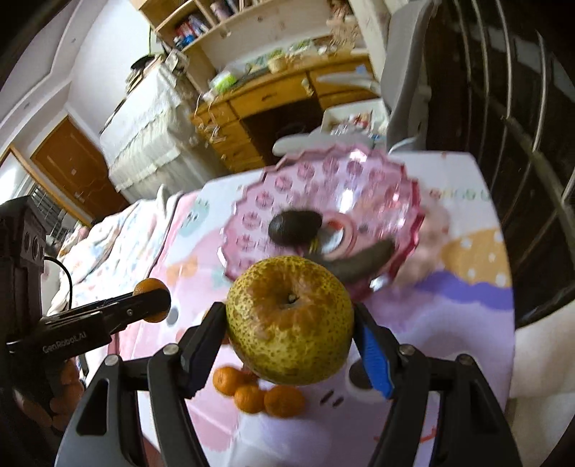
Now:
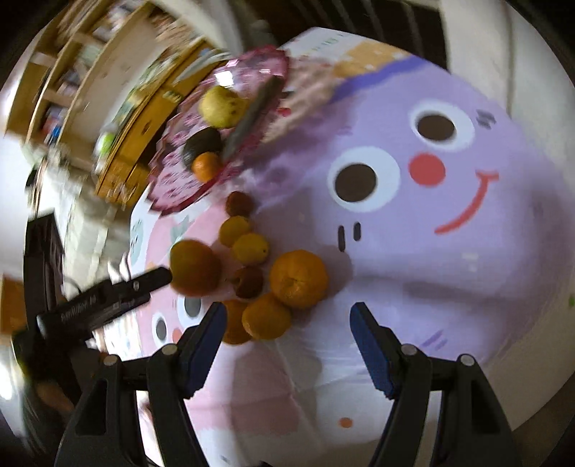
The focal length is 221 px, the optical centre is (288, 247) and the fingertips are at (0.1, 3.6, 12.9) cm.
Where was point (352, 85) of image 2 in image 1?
[442, 283]
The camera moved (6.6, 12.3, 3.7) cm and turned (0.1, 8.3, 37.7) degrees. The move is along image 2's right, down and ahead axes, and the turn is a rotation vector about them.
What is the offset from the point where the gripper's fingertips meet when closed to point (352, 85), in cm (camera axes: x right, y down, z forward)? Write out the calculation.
In image 1: (442, 283)
Lens distortion: too large to triangulate
Estimated depth ~ 20.0 cm
Right of the camera ~ 7.6 cm
Down from the camera ~ -19.2 cm
Offset = (right, down, depth) - fingertips = (7.6, -19.2, 20.0) - (0.1, 3.6, 12.9) = (7.5, -22.8, 7.1) cm
Between the fingers? no
